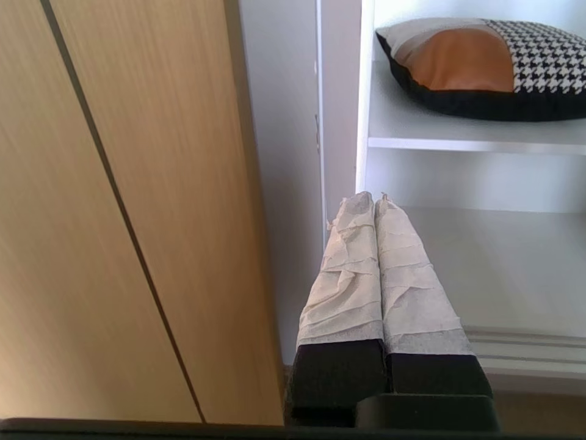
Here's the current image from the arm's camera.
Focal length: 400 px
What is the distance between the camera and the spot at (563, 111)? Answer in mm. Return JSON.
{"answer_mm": 570}
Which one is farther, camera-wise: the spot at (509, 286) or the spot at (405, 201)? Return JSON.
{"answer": "spot at (405, 201)"}
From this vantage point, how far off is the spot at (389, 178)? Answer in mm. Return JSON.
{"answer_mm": 1130}
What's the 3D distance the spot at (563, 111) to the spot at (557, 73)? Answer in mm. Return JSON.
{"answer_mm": 58}
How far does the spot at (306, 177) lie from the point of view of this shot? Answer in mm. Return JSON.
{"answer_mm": 527}
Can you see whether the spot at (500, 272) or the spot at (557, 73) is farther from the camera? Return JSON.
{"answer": "spot at (500, 272)"}
